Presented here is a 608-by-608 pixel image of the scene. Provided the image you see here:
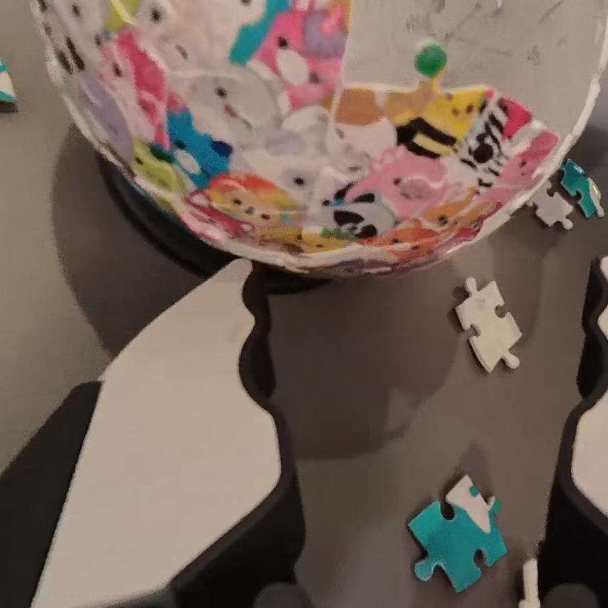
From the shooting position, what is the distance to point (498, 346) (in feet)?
0.68

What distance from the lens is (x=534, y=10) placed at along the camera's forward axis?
0.273ft

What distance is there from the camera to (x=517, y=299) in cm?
22.4

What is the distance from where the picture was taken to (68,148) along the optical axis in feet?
0.57

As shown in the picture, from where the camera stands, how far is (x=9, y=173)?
165 mm

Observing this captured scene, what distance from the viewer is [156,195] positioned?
4.55 inches
